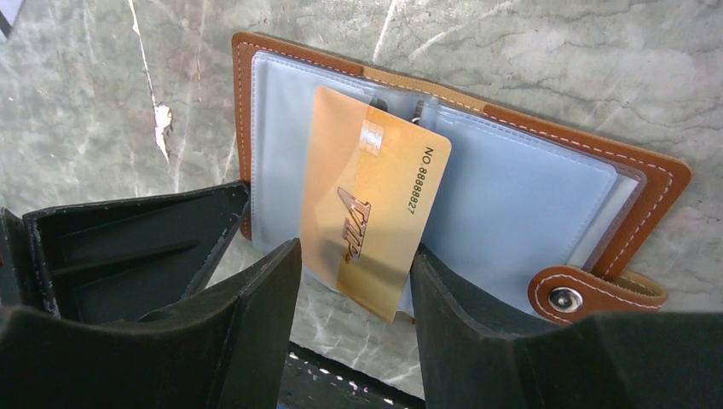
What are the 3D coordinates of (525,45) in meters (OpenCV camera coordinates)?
(0.047, -0.047, 0.109)

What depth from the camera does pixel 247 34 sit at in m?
0.14

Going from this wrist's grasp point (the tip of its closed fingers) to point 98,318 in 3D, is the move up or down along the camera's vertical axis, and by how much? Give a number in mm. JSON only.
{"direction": "down", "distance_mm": 23}

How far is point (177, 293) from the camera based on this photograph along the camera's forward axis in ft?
0.48

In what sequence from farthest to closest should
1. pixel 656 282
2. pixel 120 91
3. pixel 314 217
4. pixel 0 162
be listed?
1. pixel 0 162
2. pixel 120 91
3. pixel 314 217
4. pixel 656 282

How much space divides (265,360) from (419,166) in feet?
0.24

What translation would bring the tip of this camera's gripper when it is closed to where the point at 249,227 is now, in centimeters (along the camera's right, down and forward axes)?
(-5.5, -0.6, 4.1)

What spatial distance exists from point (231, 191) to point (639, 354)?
0.545 ft

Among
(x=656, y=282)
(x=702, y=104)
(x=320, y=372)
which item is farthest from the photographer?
(x=320, y=372)

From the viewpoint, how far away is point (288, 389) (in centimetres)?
25.1

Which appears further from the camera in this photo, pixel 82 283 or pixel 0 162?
pixel 0 162

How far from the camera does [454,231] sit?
0.13 meters

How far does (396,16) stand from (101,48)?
0.544 feet

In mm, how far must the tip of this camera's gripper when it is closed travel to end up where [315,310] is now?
73

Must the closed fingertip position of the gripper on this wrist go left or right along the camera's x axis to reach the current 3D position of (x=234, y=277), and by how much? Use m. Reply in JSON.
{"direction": "left", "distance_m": 0.031}

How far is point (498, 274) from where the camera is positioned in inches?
5.17

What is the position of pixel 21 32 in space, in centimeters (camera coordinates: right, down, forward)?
(-20.3, -9.9, 21.5)

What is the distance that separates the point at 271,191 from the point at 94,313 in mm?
79

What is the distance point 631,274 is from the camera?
122 millimetres

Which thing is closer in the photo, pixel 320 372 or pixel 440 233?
pixel 440 233

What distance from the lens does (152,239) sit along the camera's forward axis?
0.493ft

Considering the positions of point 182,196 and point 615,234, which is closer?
point 615,234

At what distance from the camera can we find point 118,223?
5.80 inches

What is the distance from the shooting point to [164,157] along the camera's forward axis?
206 millimetres

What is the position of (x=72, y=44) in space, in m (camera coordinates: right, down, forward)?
(-0.162, -0.086, 0.200)

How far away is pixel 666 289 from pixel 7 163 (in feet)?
1.43

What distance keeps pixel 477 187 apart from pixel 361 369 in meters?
0.14
